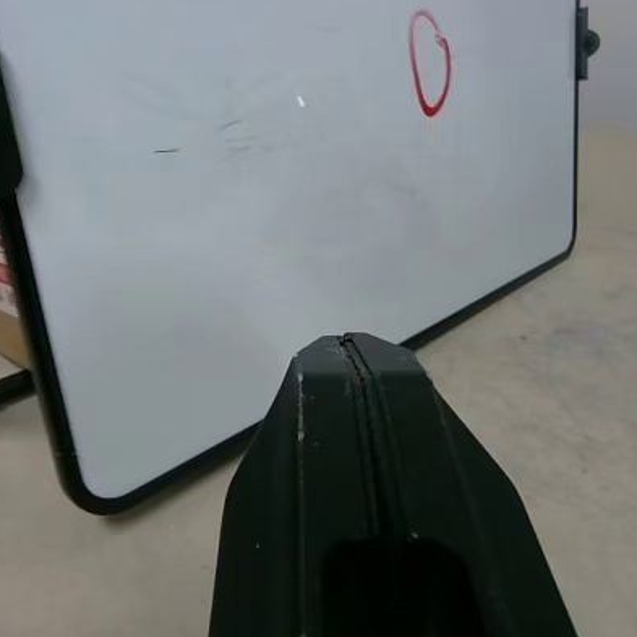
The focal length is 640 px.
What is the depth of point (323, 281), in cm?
20.3
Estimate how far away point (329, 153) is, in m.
0.197
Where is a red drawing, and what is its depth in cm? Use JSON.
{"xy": [430, 107], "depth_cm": 22.9}
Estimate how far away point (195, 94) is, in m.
0.162
